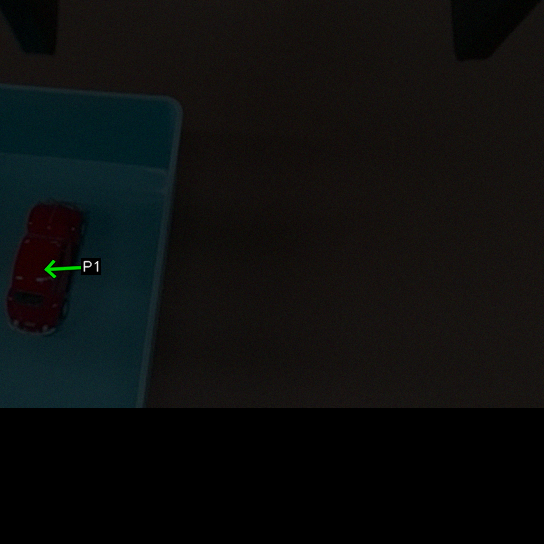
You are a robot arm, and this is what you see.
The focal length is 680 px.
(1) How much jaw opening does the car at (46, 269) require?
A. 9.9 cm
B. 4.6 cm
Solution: B
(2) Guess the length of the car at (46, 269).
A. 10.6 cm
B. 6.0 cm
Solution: A
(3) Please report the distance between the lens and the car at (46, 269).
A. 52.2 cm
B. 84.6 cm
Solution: A
